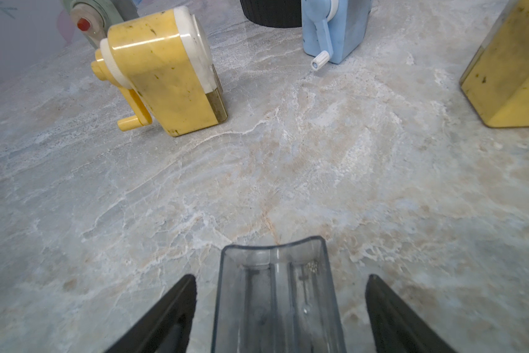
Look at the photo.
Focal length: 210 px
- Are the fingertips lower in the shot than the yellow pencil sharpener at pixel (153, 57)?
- Yes.
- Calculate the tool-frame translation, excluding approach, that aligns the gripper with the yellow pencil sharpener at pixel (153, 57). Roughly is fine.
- The gripper should go 0.10 metres to the left and 0.09 metres up.
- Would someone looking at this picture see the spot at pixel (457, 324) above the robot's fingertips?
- No.
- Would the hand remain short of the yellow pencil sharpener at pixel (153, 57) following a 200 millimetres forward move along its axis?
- No
